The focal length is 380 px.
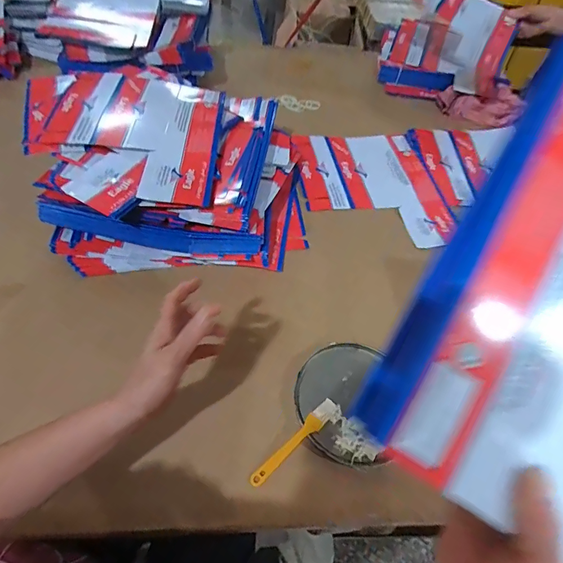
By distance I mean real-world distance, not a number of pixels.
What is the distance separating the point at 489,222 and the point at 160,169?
486mm

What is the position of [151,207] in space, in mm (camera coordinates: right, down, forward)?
(-199, -113, 571)

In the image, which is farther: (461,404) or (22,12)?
(22,12)

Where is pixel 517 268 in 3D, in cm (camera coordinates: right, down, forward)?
(15.2, -0.9, 25.5)

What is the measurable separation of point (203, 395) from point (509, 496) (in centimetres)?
38.6

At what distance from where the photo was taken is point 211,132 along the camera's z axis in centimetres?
66.5

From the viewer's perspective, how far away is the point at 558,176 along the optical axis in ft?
0.879

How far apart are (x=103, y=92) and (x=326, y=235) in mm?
497

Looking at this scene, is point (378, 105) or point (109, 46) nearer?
point (109, 46)

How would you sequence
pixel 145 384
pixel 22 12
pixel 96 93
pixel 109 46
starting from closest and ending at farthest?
1. pixel 145 384
2. pixel 96 93
3. pixel 109 46
4. pixel 22 12

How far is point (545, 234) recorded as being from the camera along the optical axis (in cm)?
26.1

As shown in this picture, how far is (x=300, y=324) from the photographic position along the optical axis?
60.3 centimetres

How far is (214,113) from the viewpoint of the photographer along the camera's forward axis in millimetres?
699

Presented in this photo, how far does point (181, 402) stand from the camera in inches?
20.30

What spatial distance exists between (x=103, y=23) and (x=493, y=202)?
1010mm

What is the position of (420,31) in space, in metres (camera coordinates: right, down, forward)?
(0.406, -0.736, 1.138)

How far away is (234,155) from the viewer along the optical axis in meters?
0.668

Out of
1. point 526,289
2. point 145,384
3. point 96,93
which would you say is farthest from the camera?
point 96,93

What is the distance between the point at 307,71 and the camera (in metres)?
1.022

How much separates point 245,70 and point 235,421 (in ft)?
3.006

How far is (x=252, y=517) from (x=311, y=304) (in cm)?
31.3

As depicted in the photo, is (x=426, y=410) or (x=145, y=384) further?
(x=145, y=384)

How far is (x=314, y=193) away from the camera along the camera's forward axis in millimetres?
785
